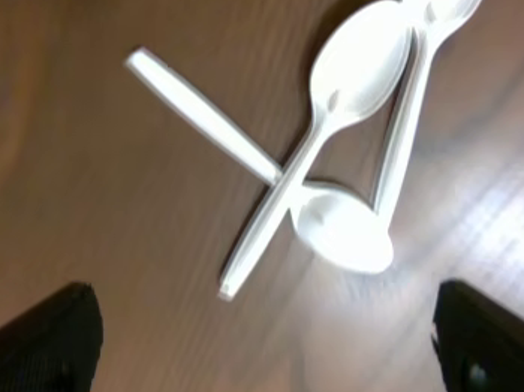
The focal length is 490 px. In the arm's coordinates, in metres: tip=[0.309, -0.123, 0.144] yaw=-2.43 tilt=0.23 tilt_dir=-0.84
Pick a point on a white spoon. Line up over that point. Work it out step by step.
White spoon: at (342, 229)
Spot straight below the gripper: (261, 149)
Error right in the image ≈ 0.043 m
Error up in the image ≈ -0.044 m
Image right, in the arm's axes = (cos(yaw), sin(yaw)) = (cos(-2.43), sin(-2.43)) = (-0.757, -0.653)
Image up, in the arm's axes = (-sin(yaw), cos(yaw)) = (0.653, -0.757)
Move = error right × image right + error up × image up = 0.043 × (-0.757, -0.653) + (-0.044) × (0.653, -0.757) = (-0.061, 0.005) m
New position = tip + move = (0.309, -0.123) + (-0.061, 0.005) = (0.248, -0.118) m
Distance to move = √((-0.061)² + 0.005²) = 0.061 m
Lined up already (within 0.02 m)? 0.061 ≥ 0.02, so no
